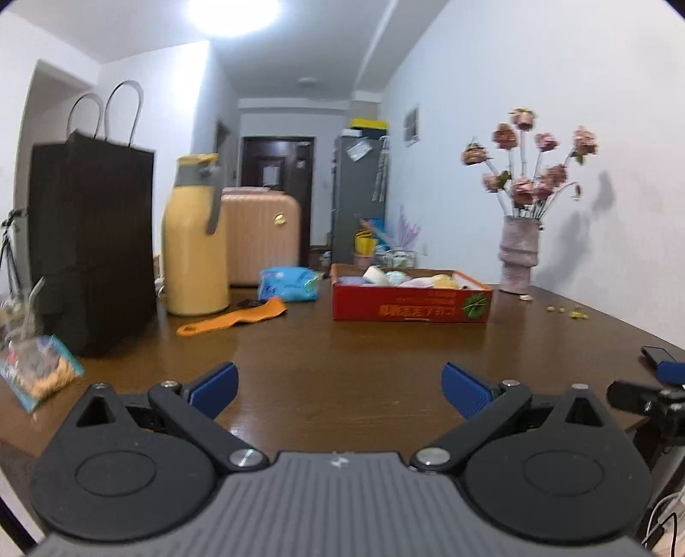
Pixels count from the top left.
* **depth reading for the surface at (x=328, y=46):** 103.8 in.
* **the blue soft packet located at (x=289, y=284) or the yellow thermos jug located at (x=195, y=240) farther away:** The blue soft packet.
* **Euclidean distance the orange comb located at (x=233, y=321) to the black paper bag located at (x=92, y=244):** 11.2 in.
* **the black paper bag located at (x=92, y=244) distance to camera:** 13.7 in.
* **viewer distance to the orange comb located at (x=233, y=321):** 21.7 in.
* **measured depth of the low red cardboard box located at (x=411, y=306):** 23.5 in.
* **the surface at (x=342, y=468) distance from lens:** 2.2 in.
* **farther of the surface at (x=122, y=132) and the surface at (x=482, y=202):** The surface at (x=122, y=132).
